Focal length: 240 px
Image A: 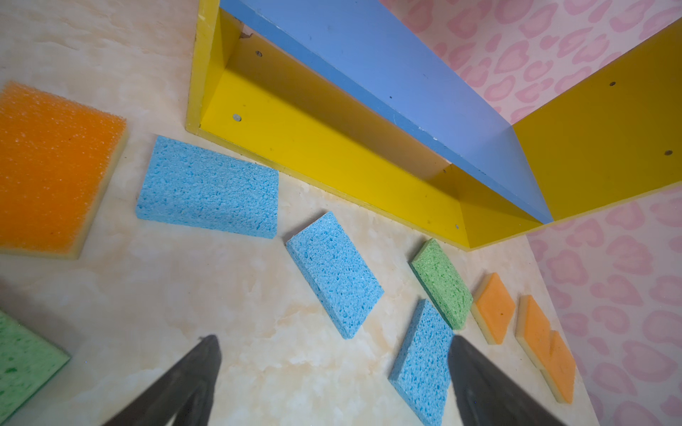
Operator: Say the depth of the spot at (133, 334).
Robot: 175 millimeters
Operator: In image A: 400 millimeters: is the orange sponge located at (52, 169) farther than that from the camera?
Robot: no
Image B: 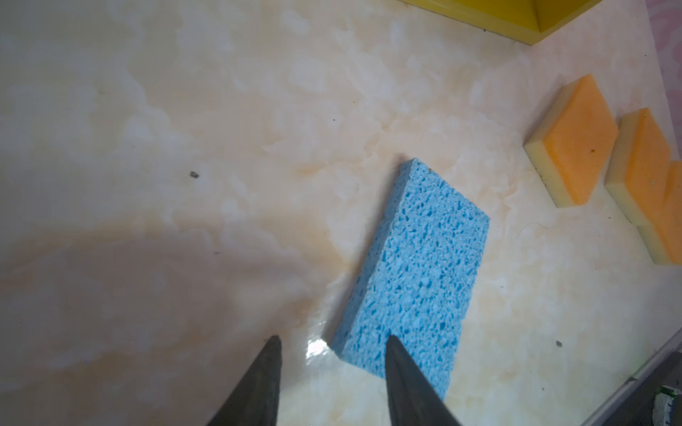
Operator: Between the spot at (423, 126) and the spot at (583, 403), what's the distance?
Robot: 273 millimeters
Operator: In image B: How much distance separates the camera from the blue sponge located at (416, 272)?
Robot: 144 millimeters
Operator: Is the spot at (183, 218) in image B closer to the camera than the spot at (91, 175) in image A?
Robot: yes
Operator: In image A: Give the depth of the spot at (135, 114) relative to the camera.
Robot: 235 millimeters
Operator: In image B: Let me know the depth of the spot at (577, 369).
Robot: 216 millimeters
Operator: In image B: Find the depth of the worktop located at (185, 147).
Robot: 116 millimeters
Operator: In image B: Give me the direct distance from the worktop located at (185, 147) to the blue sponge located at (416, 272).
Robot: 141 millimeters
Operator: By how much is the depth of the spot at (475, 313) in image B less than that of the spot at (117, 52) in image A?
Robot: 73 millimeters
